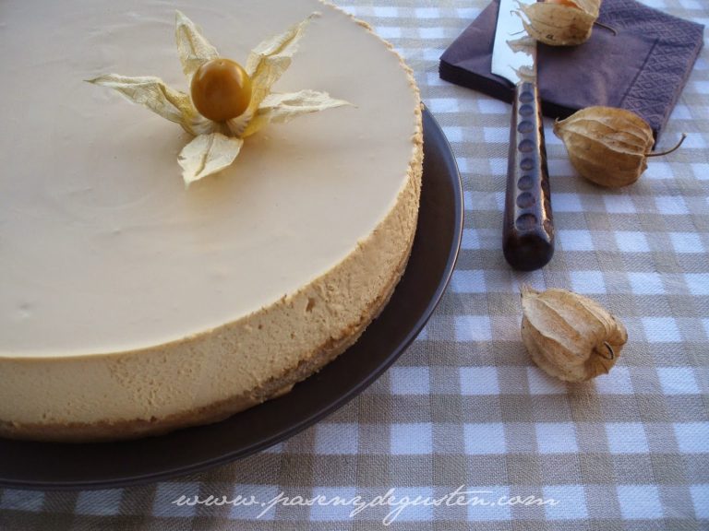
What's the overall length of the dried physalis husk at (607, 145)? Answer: ~46 mm.
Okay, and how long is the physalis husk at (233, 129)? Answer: ~83 mm.
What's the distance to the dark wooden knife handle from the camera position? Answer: ~385 mm.
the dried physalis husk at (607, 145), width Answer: ~30 mm.
